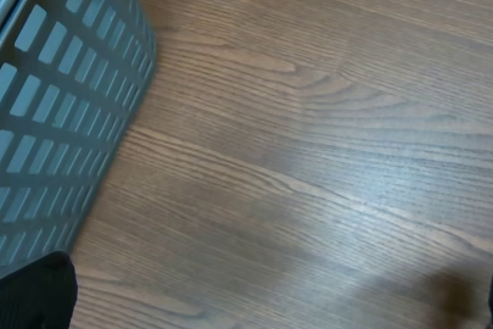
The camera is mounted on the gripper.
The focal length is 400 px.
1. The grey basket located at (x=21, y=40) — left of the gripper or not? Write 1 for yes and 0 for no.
1
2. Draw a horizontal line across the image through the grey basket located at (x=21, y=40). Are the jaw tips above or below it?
below
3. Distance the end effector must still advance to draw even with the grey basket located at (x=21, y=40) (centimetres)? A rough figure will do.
15cm
